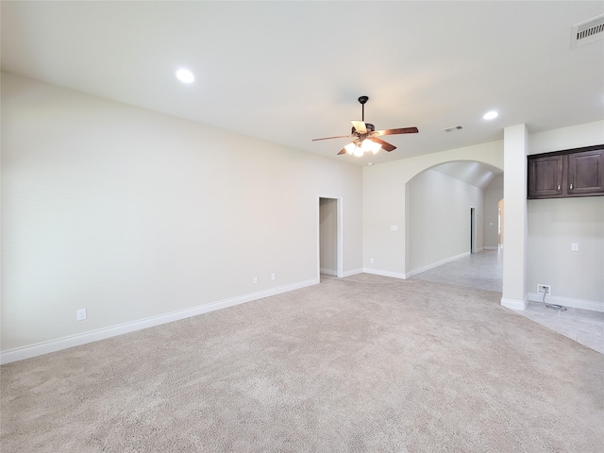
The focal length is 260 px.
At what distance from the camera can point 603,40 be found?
2.16m

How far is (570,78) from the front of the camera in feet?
9.05

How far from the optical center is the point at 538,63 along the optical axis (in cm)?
248

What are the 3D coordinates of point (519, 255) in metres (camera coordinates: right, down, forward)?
(3.43, 0.45, 4.02)

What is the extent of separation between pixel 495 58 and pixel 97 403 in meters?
4.58

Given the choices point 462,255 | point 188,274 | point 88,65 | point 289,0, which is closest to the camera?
point 289,0

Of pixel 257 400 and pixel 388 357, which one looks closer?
pixel 257 400

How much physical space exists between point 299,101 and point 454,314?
3.81m

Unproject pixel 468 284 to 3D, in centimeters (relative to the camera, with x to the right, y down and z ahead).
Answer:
(377, 131, 578)

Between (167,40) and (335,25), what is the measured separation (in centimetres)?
139

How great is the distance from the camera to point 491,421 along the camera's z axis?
71.8 inches

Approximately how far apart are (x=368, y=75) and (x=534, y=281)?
469 centimetres

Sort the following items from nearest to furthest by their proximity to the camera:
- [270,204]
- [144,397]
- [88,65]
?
[144,397] < [88,65] < [270,204]

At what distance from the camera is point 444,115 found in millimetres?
3658

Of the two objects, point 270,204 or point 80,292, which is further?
point 270,204

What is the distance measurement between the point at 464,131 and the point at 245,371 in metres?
4.84

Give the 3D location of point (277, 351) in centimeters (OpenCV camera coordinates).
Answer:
(-27, 139, 283)

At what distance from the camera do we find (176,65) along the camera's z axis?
2.47m

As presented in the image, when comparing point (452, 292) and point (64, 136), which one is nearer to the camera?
point (64, 136)

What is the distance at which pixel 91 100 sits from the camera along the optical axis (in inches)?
120

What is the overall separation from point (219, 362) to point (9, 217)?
2.59 metres

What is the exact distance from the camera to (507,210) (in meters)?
4.20

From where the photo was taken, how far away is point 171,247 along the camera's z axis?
12.0ft
